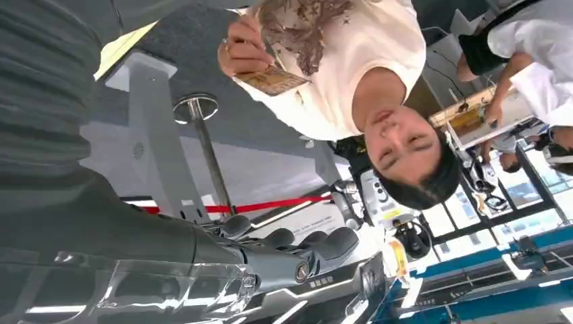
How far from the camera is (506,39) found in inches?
58.34

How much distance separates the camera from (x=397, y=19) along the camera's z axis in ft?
2.397

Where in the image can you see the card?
(273, 79)

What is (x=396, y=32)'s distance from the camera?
2.409ft

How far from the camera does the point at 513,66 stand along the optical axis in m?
1.457

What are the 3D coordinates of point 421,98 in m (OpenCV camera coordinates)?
(1.124, -0.550, 2.424)

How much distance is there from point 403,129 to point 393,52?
224mm

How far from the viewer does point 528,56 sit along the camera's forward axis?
1413 millimetres

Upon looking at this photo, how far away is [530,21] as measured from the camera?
137.8 centimetres

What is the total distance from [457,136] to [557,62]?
1.049m

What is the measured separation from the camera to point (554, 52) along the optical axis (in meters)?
1.313

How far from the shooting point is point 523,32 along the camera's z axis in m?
1.409

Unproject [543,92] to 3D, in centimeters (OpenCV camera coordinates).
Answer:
(118.8, -33.4, 133.9)
